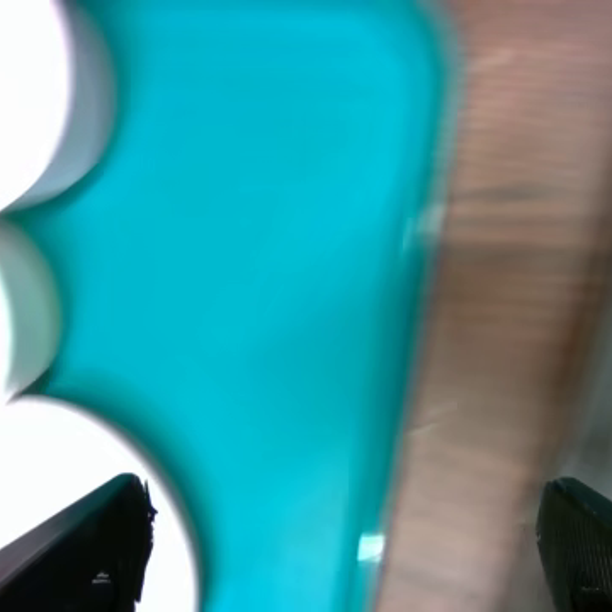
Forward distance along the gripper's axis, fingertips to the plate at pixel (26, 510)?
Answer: 7.2 inches
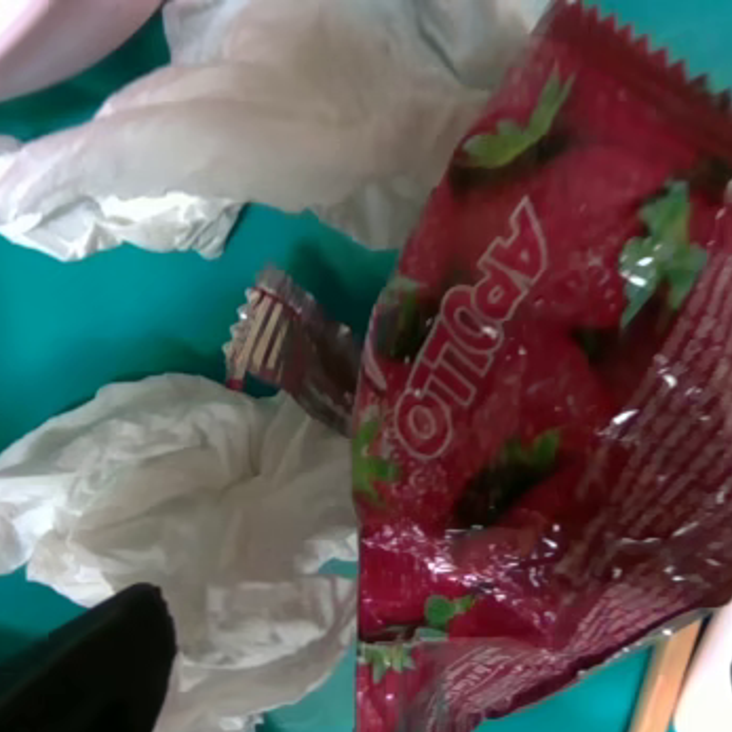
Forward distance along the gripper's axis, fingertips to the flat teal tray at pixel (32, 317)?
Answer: 2.1 inches
